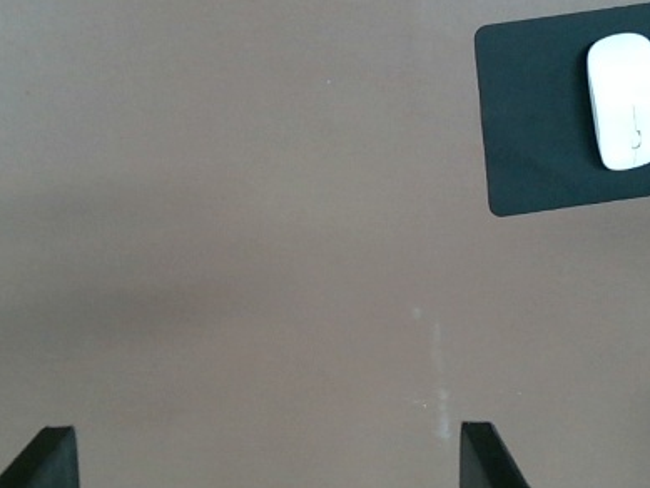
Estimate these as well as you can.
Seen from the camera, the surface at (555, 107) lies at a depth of 53.8 centimeters.
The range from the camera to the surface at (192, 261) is 56.6 centimeters.
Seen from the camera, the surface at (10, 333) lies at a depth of 58.0 centimeters.
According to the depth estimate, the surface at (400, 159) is 54.5 centimeters from the camera.
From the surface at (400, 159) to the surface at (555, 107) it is 13.7 centimeters.
